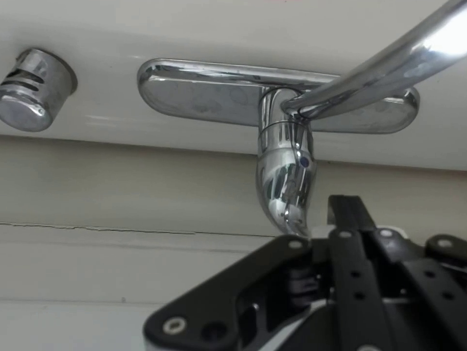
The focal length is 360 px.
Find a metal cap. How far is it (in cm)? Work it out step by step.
Position in the image: (33, 92)
Edges: (10, 125), (58, 56)
Span in the image = √((58 − 10)² + (125 − 56)²) = 84 px
Real span ≈ 6.9 cm
Depth = focal length × real span / span in the image = 360 × 6.9 / 84 = 29.6 cm
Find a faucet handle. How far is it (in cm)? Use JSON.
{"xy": [286, 192], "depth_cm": 24.0}
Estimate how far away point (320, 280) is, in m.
0.124
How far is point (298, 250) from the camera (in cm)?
11.6
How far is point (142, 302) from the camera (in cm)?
32.3
